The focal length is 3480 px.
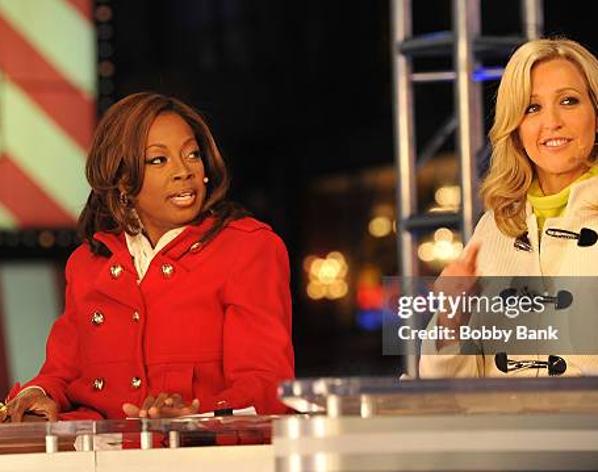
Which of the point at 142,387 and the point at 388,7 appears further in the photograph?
the point at 388,7

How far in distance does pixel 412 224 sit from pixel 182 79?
1767cm

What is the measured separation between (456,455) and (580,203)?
4.43 ft

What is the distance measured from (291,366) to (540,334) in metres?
1.11

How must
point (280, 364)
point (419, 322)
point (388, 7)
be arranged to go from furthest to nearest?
1. point (388, 7)
2. point (280, 364)
3. point (419, 322)

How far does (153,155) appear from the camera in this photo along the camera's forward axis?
633 cm

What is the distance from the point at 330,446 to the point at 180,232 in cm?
217

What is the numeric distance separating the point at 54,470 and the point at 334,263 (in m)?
25.3

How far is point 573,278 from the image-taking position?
5.14 m

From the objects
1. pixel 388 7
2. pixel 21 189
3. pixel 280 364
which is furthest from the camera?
pixel 388 7

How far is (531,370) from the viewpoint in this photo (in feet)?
16.6

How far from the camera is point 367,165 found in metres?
29.3

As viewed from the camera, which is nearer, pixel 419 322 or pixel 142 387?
pixel 419 322

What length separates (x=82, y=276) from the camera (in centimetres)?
644

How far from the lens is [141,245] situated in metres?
6.40

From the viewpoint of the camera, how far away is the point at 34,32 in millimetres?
13974

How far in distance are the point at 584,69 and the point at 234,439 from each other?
1.00 meters

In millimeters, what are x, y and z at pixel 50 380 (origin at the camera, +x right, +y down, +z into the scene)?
(-450, 262, 6312)

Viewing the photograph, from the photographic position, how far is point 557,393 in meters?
4.22

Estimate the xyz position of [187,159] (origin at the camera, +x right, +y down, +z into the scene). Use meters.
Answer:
(-0.20, -0.14, 6.33)

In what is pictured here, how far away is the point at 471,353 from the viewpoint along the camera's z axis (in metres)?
5.10

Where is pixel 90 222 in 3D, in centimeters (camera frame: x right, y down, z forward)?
(-40, -2, 661)

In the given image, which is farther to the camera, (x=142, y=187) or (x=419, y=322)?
(x=142, y=187)
